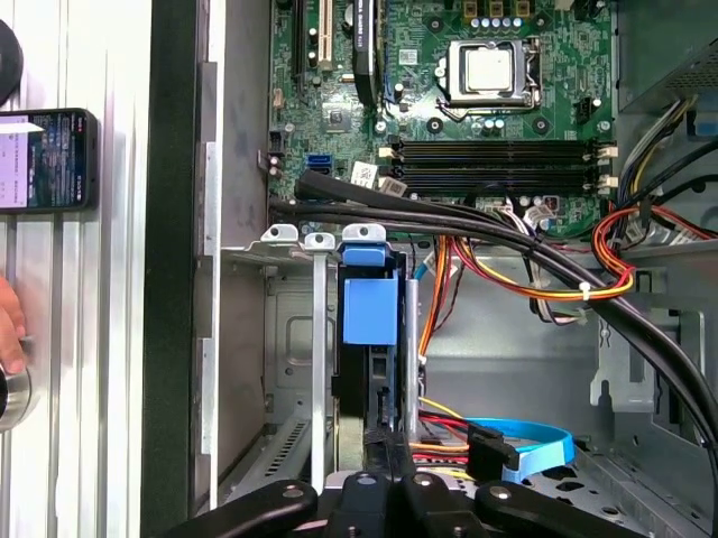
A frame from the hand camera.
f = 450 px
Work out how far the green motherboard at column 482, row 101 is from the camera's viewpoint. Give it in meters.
Looks like 0.315 m.

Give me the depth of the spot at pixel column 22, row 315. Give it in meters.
The depth is 0.349 m.

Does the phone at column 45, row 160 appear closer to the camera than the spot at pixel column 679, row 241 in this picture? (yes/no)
no

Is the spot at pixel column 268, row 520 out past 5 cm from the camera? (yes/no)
yes

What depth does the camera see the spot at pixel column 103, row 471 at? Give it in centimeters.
Approximately 34.6 cm.

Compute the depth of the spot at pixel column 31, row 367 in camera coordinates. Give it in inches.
About 13.9 in.

